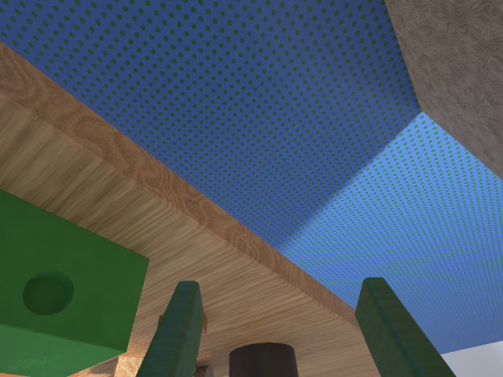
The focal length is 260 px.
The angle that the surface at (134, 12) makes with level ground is 0 degrees.
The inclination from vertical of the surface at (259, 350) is 0 degrees.
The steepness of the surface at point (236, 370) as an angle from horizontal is 89 degrees.
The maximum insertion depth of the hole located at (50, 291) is 0.9 cm.
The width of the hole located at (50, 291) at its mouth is 2.1 cm.
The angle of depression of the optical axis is 47 degrees.
